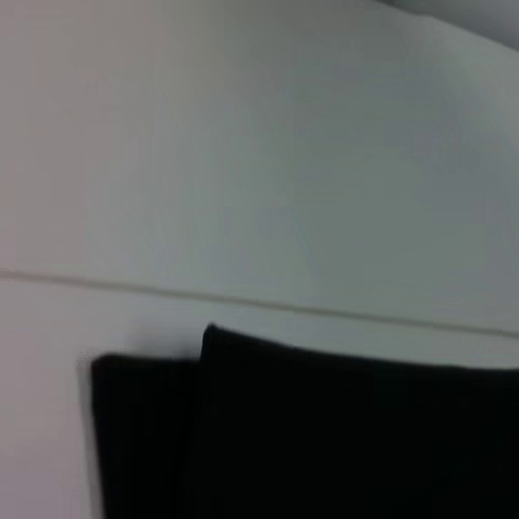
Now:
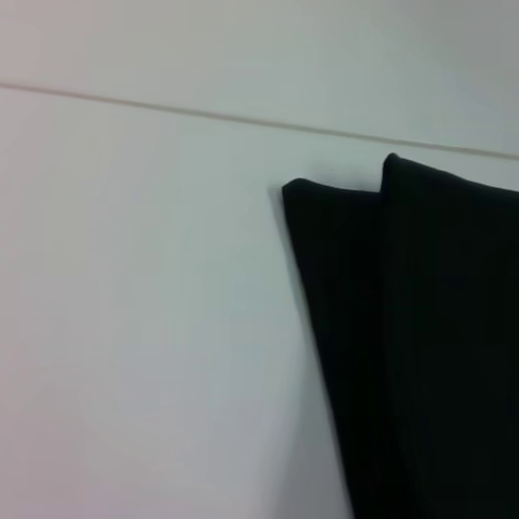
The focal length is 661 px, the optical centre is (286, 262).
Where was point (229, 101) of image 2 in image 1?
[49, 258]
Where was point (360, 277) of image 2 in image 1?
[163, 474]
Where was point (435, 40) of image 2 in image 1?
[288, 185]
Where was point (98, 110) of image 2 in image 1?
out of view
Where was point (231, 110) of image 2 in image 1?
[49, 269]
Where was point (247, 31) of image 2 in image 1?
[85, 175]
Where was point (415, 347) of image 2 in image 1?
out of view
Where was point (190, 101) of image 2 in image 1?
[3, 259]
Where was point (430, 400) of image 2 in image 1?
out of view
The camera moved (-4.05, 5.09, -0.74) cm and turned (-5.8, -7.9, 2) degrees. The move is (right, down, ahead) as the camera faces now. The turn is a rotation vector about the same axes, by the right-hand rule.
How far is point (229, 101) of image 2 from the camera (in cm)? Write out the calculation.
Match in image 1: (49, 258)
Lens distortion: small
With the camera's turn undone = (49, 258) rotated by (5.8, 7.9, -2) degrees = (146, 199)
Disparity in y = 199 - 101 = 98 px
Pixels from centre = 199 - 262 = -63 px
Depth = (focal length * move down - pixels from centre * move ahead) / disparity = (661 * 5.09 - (-63) * (-0.74)) / 98 = (3364.49 - 46.62) / 98 = 3317.87 / 98 = 33.9 cm
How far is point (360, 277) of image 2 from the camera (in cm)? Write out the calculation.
Match in image 1: (163, 474)
Lens distortion: small
With the camera's turn undone = (163, 474) rotated by (5.8, 7.9, -2) degrees = (264, 402)
Disparity in y = 402 - 277 = 125 px
Pixels from centre = 402 - 262 = 140 px
Depth = (focal length * move down - pixels from centre * move ahead) / disparity = (661 * 5.09 - 140 * (-0.74)) / 125 = (3364.49 - (-103.6)) / 125 = 3468.09 / 125 = 27.7 cm
